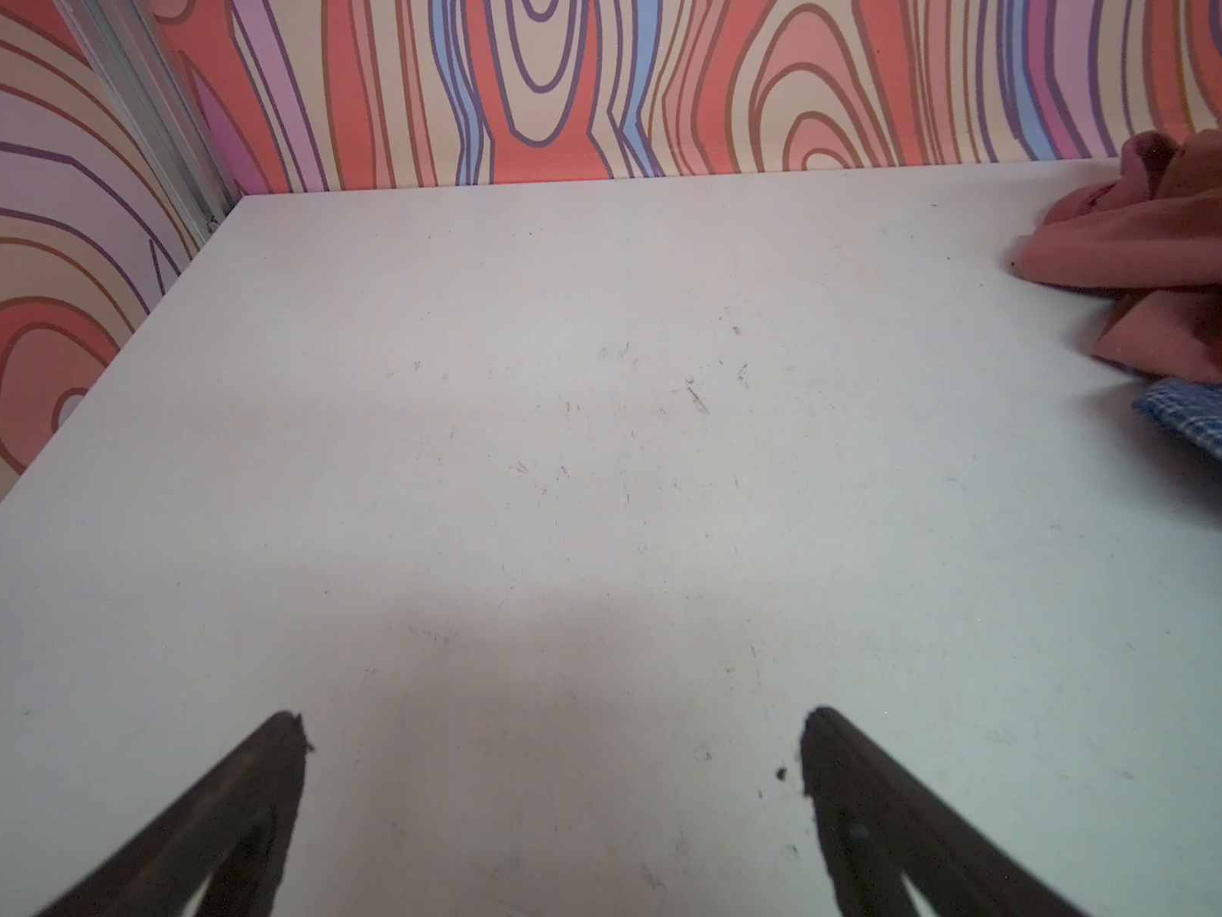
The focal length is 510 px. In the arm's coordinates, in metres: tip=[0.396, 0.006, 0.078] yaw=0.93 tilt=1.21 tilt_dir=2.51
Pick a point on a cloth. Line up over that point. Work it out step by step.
Cloth: at (1150, 234)
Where the gripper would land: (555, 818)
Offset right in the picture ≈ 0.290 m
Offset up in the picture ≈ 0.206 m
Picture right, in the arm's axes = (cos(yaw), sin(yaw)) = (cos(0.93), sin(0.93)) = (0.598, 0.802)
Picture up, in the arm's axes = (-sin(yaw), cos(yaw)) = (-0.802, 0.598)
Move = offset right × picture right + offset up × picture up = 0.290 × (0.598, 0.802) + 0.206 × (-0.802, 0.598) = (0.008, 0.356) m
Target = tip + move = (0.396, 0.006) + (0.008, 0.356) = (0.404, 0.362) m
Length of the move = √(0.008² + 0.356²) = 0.356 m
Lined up already (within 0.02 m)? 0.356 ≥ 0.02, so no
